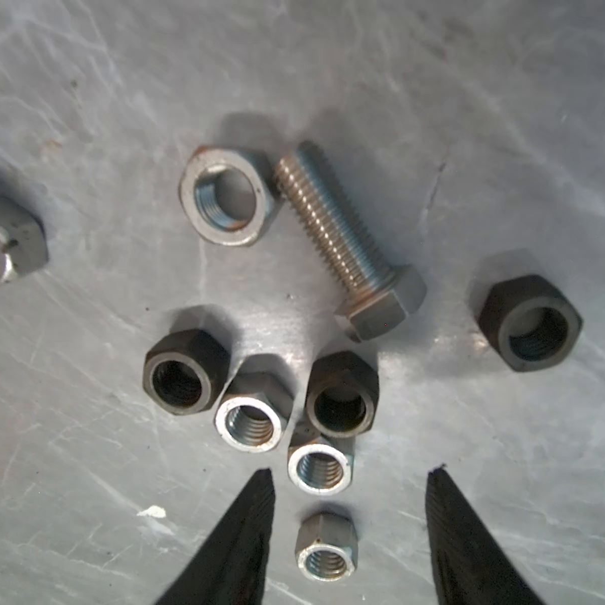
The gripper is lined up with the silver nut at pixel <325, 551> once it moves 1 cm to the left and 7 cm down.
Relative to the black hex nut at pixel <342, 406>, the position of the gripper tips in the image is lower.
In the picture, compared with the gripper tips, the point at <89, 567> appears lower.
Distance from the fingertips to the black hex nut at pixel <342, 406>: 3 cm.
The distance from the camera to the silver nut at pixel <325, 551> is 15 cm.
